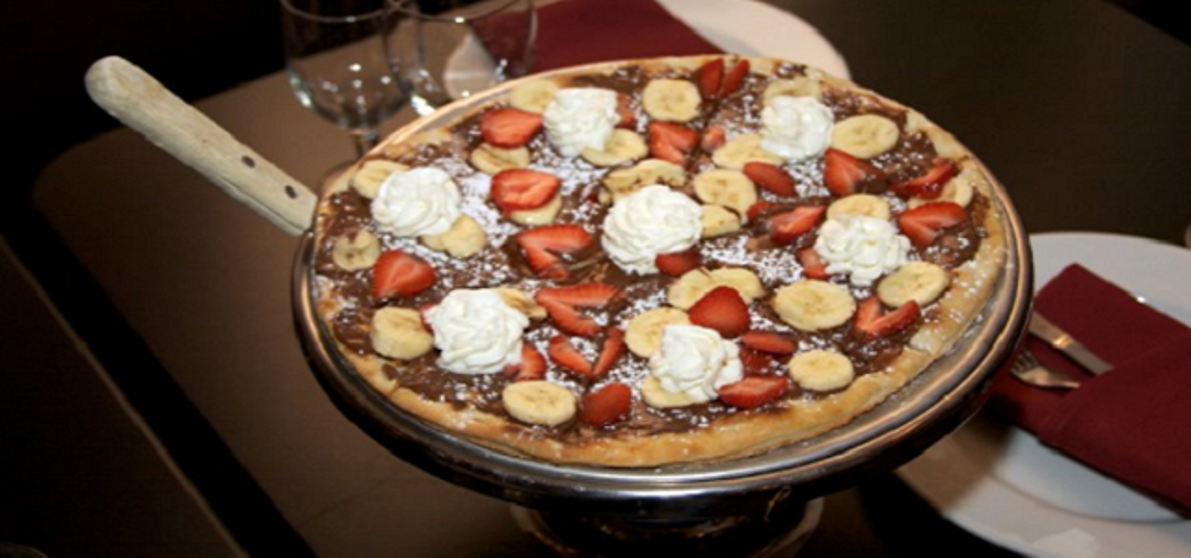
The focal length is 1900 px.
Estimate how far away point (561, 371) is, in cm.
90.0
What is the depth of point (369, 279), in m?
0.95
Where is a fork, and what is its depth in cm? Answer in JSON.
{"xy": [1039, 372], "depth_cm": 99.6}
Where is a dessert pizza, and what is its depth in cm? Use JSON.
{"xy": [655, 257], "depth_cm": 95.0}
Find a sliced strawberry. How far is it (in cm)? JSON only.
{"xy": [579, 294], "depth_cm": 93.2}
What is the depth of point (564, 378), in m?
0.90
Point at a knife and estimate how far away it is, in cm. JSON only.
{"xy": [1067, 345], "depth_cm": 101.7}
